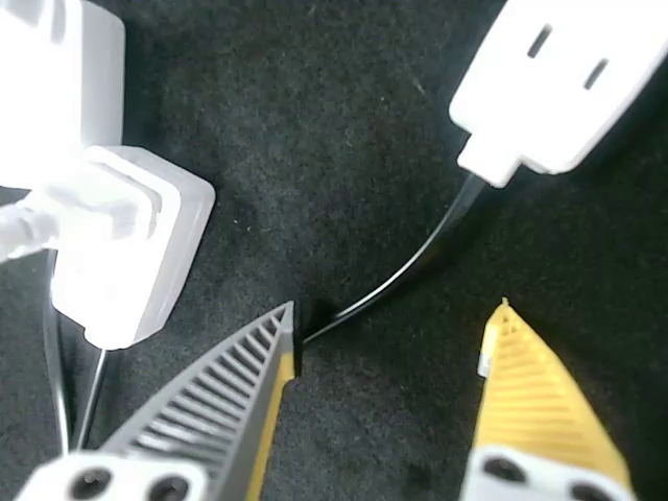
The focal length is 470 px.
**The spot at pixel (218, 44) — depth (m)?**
Roughly 0.126m

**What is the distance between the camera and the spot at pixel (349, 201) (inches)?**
Roughly 4.8in

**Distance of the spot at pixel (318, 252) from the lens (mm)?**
Roughly 125mm

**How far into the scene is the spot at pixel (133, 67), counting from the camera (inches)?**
Roughly 5.2in

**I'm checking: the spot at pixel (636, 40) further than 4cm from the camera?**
Yep

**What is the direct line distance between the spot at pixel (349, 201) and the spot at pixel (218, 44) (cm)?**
Roughly 5.4cm

